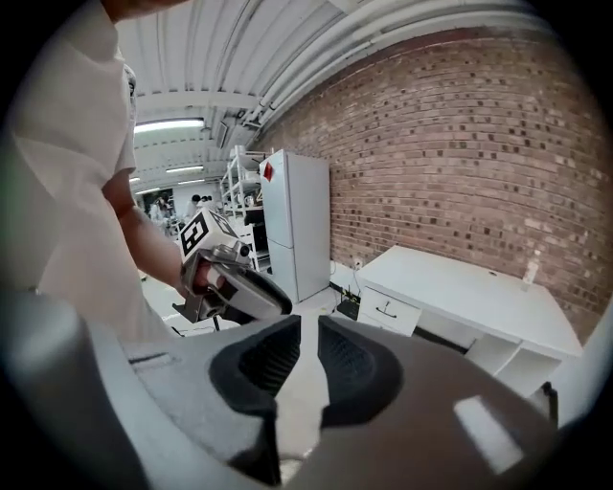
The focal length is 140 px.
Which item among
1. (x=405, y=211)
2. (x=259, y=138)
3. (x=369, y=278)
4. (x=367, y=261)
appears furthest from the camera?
(x=259, y=138)

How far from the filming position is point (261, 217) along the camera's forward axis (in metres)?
2.362

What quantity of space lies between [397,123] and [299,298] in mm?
1901

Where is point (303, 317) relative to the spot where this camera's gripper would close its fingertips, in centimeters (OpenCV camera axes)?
(-2.7, 71.4, 127.7)

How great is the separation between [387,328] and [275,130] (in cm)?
312.7

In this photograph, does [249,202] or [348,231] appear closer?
[348,231]

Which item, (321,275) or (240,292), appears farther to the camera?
(321,275)

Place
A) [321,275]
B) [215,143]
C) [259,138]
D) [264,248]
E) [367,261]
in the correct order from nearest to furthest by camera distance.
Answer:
1. [367,261]
2. [321,275]
3. [264,248]
4. [259,138]
5. [215,143]

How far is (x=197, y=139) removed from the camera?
9.607 ft

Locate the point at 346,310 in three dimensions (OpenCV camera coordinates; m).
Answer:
(0.405, 0.700, 1.374)

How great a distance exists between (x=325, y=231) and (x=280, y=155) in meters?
0.894

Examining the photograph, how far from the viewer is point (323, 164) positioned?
1389mm

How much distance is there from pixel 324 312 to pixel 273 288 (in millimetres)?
1436

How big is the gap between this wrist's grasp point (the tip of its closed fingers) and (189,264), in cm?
15.5

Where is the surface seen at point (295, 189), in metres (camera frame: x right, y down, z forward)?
(-0.098, -0.476, 1.254)

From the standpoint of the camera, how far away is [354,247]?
149.6 centimetres

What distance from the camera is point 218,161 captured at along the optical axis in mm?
4884

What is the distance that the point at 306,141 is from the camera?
5.577 feet

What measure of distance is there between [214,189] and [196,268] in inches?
253.30

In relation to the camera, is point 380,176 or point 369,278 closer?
point 369,278

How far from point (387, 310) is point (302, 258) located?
955 mm

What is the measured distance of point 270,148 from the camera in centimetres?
249.0

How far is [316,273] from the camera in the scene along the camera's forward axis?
1659 millimetres

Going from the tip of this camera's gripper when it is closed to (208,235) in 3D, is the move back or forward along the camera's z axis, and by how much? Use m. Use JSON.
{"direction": "forward", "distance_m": 0.056}

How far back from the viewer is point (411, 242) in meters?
1.015

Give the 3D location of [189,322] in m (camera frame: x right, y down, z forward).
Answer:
(-1.299, 0.898, 1.224)

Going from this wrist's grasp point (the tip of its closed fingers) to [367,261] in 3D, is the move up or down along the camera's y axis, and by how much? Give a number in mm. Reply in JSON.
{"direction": "down", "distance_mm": 146}
